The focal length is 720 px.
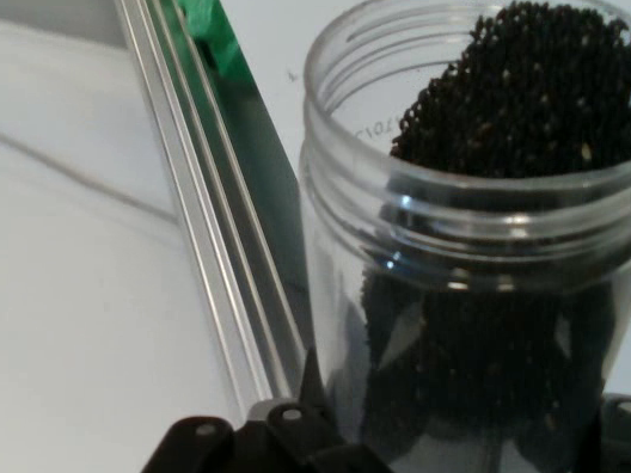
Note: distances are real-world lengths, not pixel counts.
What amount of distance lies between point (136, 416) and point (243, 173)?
26.4 centimetres

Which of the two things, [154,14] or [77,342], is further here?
[154,14]

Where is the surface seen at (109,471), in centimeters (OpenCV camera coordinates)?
(-15.7, 17.9, 54.7)

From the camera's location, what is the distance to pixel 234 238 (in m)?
0.664

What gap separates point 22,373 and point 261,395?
0.186 m

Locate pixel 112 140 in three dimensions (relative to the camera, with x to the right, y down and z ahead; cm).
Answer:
(-21.6, -10.3, 77.0)

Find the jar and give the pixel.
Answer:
(486, 255)

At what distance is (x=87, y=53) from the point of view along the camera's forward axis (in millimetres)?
836

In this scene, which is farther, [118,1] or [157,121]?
[118,1]

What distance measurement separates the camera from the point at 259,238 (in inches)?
26.89

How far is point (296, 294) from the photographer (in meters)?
0.667

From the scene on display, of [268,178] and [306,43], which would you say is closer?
[306,43]

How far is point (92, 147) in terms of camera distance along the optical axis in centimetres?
74.7

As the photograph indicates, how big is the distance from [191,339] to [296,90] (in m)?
0.259

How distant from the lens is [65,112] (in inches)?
29.75

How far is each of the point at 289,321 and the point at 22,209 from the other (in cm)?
26.4

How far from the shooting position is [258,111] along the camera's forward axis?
956mm

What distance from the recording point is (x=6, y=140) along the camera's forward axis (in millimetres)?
691
